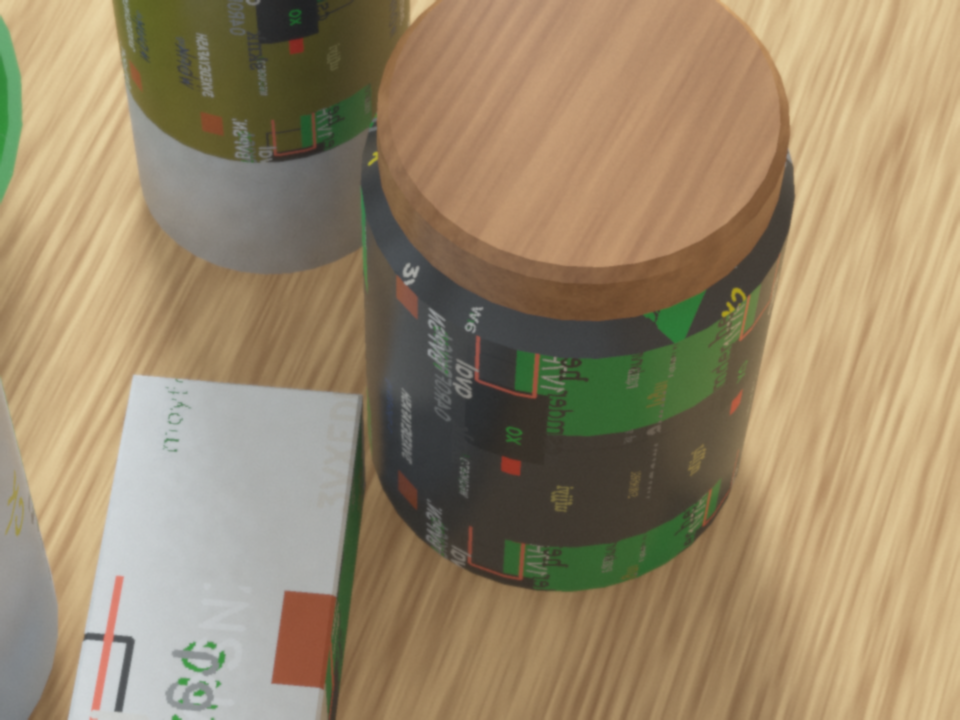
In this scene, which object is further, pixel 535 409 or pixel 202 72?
pixel 202 72

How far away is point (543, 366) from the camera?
1.428 feet

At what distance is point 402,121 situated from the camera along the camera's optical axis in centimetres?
43.3

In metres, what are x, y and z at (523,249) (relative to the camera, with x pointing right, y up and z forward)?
(0.007, 0.018, 0.419)

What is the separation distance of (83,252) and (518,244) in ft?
0.53

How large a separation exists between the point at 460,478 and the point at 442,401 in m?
0.02

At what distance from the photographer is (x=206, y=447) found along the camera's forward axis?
48.4 centimetres

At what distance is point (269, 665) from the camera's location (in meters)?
0.46

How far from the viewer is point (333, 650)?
18.63 inches

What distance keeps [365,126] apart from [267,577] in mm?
103

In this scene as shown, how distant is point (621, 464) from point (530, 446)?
0.059 feet

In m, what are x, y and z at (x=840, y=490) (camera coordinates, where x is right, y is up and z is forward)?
(0.074, -0.027, 0.525)

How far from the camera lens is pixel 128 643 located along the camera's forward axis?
0.46 metres

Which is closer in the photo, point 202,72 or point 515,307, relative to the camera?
point 515,307

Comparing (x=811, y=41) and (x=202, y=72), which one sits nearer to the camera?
(x=202, y=72)

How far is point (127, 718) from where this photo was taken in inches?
17.88

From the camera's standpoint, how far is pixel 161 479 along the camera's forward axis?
1.576ft
